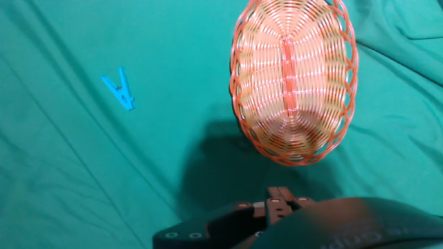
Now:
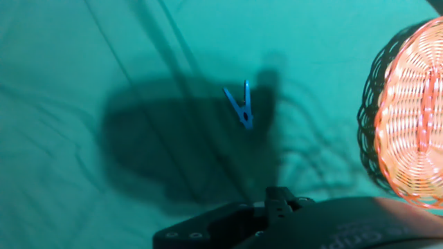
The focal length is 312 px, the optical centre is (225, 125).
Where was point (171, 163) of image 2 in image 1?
[66, 150]
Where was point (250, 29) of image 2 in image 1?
[116, 20]
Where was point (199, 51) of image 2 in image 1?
[74, 44]
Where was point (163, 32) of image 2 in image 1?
[40, 31]
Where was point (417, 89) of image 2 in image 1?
[274, 58]
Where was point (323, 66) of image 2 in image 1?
[188, 47]
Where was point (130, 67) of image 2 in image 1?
[17, 65]
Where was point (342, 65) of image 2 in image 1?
[205, 44]
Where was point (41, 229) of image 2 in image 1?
out of view
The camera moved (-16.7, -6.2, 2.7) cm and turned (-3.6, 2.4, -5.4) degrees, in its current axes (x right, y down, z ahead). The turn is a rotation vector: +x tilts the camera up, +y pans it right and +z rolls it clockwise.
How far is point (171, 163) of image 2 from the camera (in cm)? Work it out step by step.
Match in image 1: (66, 150)
Lens distortion: small
With the camera's turn undone = (66, 150) rotated by (3.6, -2.4, 5.4) degrees = (49, 115)
Disparity in x = 49 - 171 = -122 px
Pixels from centre = 49 - 225 = -176 px
Depth = (focal length · move right - pixels from centre · move ahead) / disparity = (312 · (-16.7) - (-176) · 2.7) / (-122) = (-5210.4 - (-475.2)) / (-122) = -4735.2 / (-122) = 38.8 cm
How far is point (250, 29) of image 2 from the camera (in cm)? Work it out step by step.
Match in image 1: (116, 20)
Lens distortion: small
With the camera's turn undone = (116, 20) rotated by (3.6, -2.4, 5.4) degrees = (110, -15)
Disparity in x = 110 - 250 = -140 px
Pixels from centre = 110 - 225 = -115 px
Depth = (focal length · move right - pixels from centre · move ahead) / disparity = (312 · (-16.7) - (-115) · 2.7) / (-140) = (-5210.4 - (-310.5)) / (-140) = -4899.9 / (-140) = 35.0 cm
